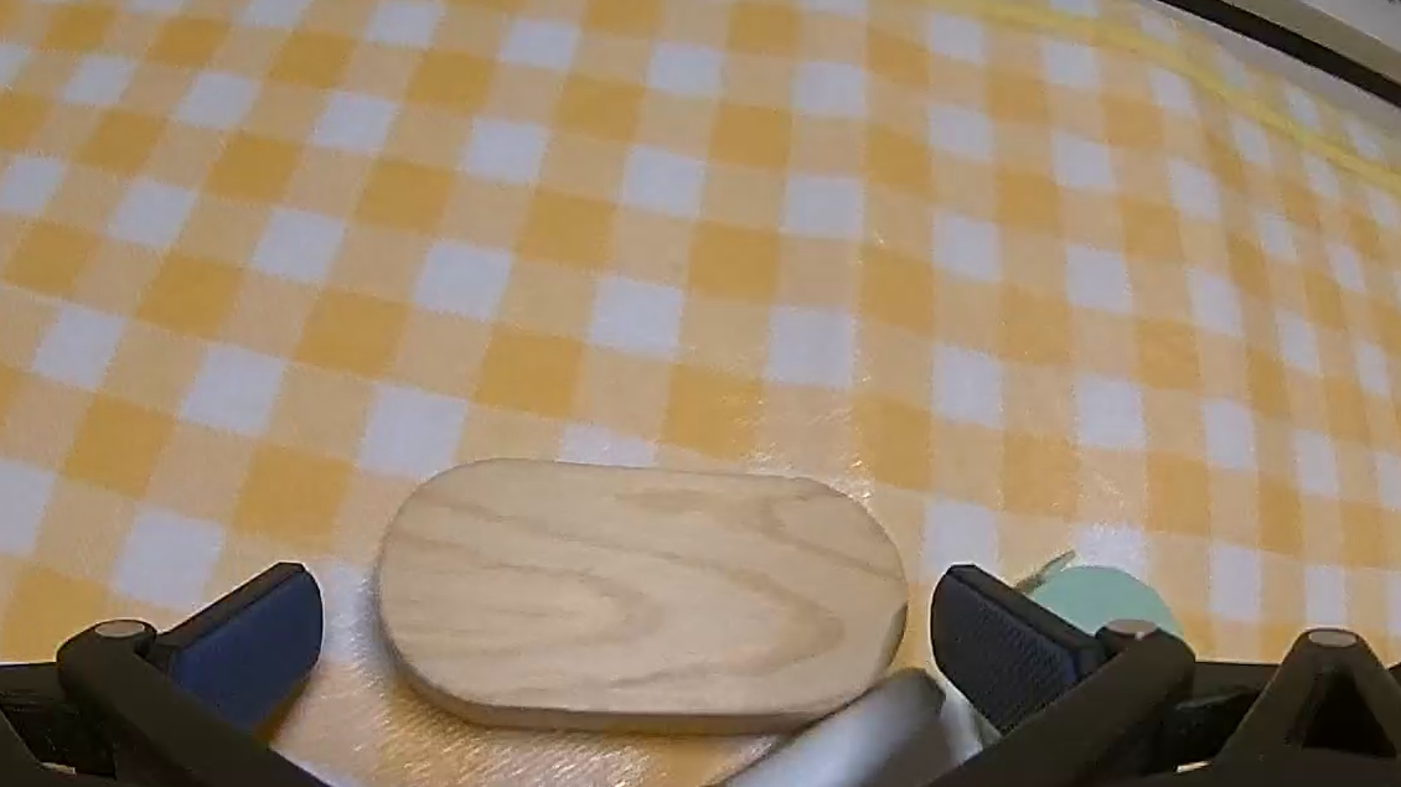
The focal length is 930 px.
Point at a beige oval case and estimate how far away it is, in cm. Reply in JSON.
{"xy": [542, 596], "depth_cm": 14.9}
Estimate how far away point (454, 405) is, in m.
0.19
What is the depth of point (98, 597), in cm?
15.6
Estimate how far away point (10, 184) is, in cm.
19.9
